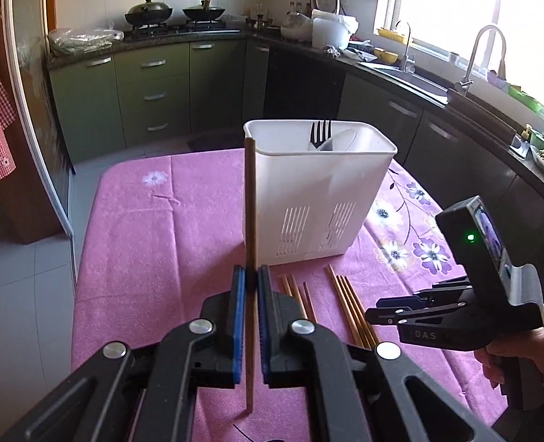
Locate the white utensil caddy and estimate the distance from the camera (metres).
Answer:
(324, 207), 0.269 metres

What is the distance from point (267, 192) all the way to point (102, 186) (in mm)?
317

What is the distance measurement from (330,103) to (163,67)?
1.019 meters

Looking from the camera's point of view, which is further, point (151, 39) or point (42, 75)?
point (151, 39)

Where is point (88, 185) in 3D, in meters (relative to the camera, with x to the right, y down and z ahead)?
(-1.141, -0.214, 1.428)

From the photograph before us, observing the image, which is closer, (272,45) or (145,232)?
(145,232)

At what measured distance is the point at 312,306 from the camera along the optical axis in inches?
11.37

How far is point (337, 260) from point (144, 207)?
10.97 inches

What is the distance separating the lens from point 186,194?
400 mm

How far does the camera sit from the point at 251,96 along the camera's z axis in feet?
5.700

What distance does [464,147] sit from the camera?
722 millimetres

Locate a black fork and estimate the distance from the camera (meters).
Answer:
[321, 132], 0.272 meters

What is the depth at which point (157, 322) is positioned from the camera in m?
0.252

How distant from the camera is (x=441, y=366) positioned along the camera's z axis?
0.240 meters

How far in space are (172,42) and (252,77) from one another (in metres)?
0.583

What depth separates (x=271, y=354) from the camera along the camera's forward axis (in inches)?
3.00

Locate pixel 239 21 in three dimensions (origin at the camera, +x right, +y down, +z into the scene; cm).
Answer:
(-21.6, -152.9, 169.3)

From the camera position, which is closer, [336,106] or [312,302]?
[312,302]

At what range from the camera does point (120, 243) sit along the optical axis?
1.035 feet
